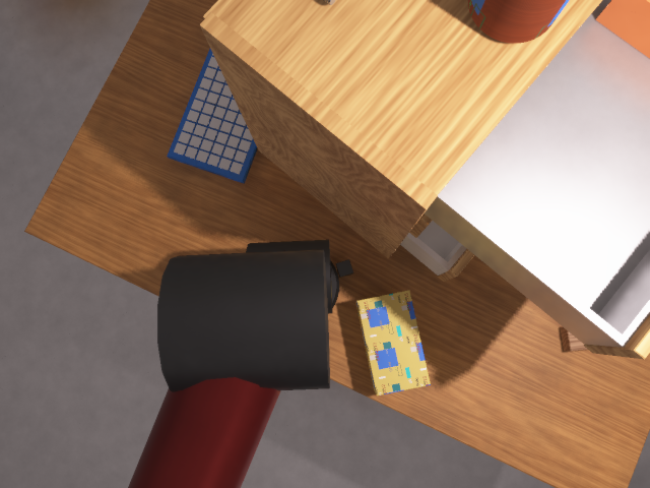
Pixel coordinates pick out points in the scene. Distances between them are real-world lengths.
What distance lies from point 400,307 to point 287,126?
32.3cm

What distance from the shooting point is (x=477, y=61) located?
19.84 inches

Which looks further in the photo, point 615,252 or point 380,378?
point 380,378

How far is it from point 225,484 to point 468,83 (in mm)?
383

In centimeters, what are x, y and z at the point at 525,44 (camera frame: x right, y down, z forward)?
(18.2, -18.1, 50.5)

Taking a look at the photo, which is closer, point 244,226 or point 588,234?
point 588,234

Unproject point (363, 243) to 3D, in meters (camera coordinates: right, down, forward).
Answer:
(0.059, -0.001, 0.866)

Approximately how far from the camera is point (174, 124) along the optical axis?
901 mm

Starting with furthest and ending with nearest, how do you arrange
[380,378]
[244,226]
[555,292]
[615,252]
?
[244,226], [380,378], [615,252], [555,292]

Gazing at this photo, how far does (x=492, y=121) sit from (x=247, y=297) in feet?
0.95

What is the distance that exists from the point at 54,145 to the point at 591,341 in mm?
1785

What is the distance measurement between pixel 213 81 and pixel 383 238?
390 millimetres

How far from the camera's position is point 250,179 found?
0.89 metres

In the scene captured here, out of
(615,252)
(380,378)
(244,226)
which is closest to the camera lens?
(615,252)

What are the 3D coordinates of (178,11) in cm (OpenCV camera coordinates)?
(-24.5, -38.7, 92.9)

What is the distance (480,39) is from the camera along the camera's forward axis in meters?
0.51

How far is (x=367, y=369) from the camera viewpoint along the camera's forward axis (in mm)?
839

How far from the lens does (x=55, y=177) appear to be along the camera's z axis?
894 mm

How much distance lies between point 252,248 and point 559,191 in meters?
0.35

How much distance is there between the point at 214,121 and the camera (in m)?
0.88

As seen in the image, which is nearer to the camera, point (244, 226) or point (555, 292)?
point (555, 292)

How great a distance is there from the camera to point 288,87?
505 millimetres

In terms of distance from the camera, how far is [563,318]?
562mm
